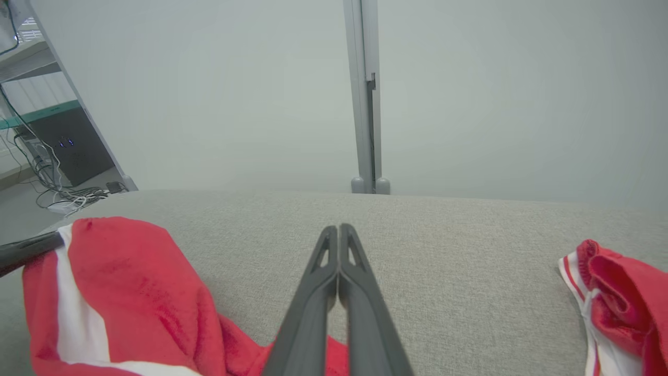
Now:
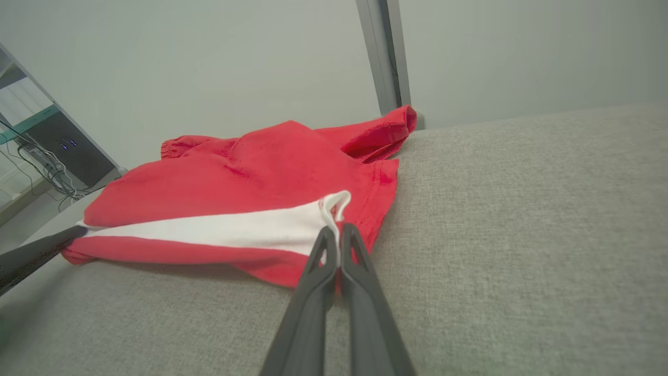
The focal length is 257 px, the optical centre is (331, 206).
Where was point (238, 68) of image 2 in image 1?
[256, 119]
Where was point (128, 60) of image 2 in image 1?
[166, 93]
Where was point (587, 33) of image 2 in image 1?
[500, 145]
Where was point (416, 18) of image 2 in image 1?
[390, 115]
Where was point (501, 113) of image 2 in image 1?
[444, 187]
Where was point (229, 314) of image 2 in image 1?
[259, 269]
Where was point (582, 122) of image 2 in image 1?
[458, 202]
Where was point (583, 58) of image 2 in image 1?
[497, 160]
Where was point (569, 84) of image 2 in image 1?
[488, 175]
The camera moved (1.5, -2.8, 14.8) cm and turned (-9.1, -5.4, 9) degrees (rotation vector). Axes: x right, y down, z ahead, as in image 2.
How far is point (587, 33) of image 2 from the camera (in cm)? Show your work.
In image 1: (500, 145)
Lens distortion: too large to triangulate
Estimated depth ≈ 37.0 cm
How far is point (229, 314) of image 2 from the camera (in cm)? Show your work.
In image 1: (259, 269)
Lens distortion: small
With the camera's turn undone = (259, 269) rotated by (9.1, 5.4, -9) degrees = (293, 234)
Disparity in y = 234 − 314 = -80 px
Pixels from centre = 234 − 206 = 28 px
Depth = (focal length × move down − pixels from centre × move ahead) / disparity = (257 × (-2.8) − 28 × 14.8) / (-80) = (-719.6 − 414.4) / (-80) = -1134 / (-80) = 14.2 cm
